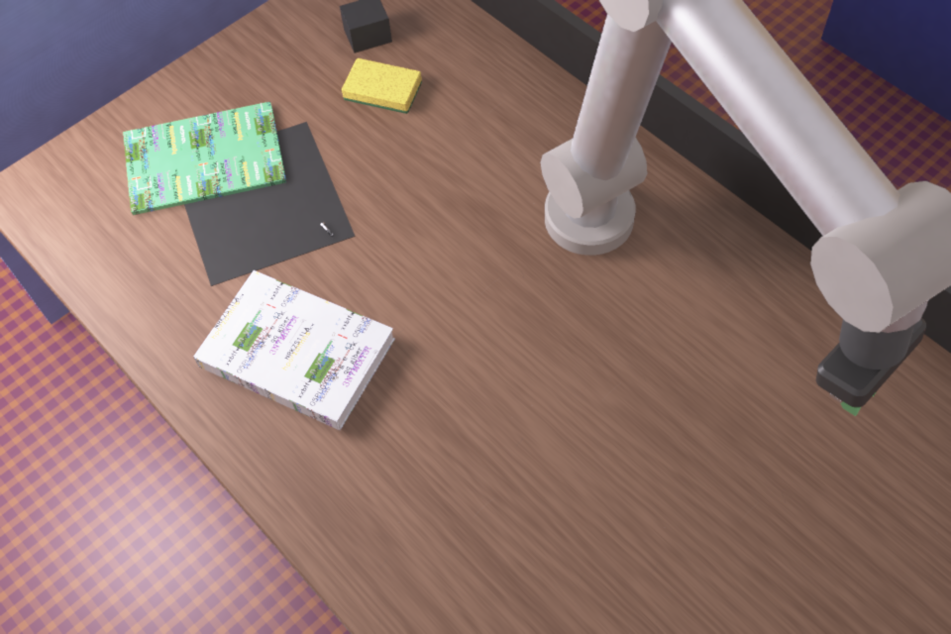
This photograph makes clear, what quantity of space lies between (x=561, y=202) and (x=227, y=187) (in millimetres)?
536

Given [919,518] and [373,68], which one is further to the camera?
[373,68]

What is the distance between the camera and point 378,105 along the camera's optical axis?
1.796 m

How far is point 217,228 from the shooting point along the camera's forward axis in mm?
1686

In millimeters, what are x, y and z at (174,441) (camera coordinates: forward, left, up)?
(2176, 604, -250)

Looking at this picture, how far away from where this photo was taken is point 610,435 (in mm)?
1485

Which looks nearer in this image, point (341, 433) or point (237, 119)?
point (341, 433)

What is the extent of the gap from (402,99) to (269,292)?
0.413 meters

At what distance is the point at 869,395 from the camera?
1.141 m

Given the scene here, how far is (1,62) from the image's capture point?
182.7cm

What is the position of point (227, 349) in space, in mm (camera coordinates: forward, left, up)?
(1543, 353, -46)

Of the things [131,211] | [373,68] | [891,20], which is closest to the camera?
[131,211]

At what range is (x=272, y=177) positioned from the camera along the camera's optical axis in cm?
172.1

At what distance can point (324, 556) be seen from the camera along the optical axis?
1.413 meters

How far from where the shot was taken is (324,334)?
1549 mm

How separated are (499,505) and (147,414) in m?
1.042

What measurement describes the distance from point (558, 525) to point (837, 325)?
1.662ft
